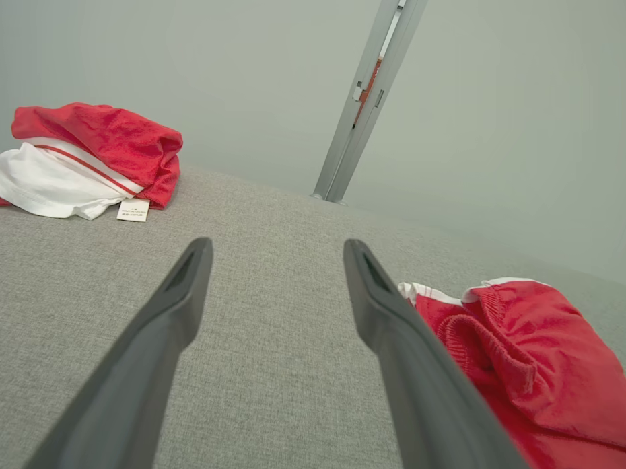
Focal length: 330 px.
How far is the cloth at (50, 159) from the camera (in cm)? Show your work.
True size ≈ 10.0 cm
Opposite edges: (47, 216), (53, 108)
Size in the image = √((53 − 47)² + (216 − 108)²) = 108 px
Depth = focal length × true size / size in the image = 330 × 10.0 / 108 = 30.6 cm
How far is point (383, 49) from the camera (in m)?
0.628
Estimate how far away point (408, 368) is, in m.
0.065
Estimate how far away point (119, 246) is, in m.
0.278
